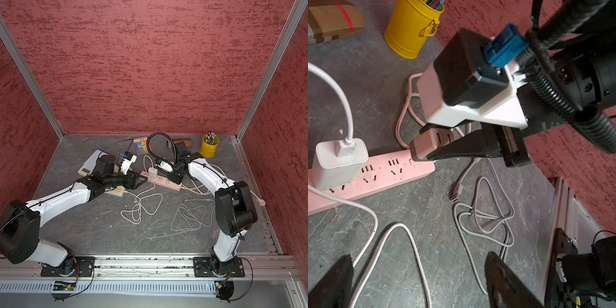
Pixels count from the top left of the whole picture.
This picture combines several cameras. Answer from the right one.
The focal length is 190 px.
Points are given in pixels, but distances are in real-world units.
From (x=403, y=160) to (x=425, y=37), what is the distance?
29.9 cm

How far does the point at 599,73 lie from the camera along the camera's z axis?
0.539 ft

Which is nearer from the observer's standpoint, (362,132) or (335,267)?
(335,267)

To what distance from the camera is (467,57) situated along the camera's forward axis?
0.096 m

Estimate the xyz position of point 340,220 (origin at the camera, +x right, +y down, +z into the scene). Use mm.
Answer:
(-148, 77, 205)

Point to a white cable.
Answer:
(375, 221)

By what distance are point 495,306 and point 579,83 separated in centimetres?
15.4

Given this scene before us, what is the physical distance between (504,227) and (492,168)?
0.122 m

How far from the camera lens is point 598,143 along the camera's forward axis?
0.112 m

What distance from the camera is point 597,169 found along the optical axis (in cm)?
66.9

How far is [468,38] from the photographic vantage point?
101mm

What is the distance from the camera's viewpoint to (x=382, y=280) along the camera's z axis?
0.694 feet

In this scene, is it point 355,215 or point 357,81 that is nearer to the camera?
point 355,215

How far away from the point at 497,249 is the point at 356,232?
10.13 inches

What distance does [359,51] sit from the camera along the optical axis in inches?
13.62

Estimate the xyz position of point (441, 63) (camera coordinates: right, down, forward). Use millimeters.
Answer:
(-13, -49, 109)

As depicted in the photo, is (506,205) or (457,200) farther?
(506,205)

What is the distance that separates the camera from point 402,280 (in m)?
0.229
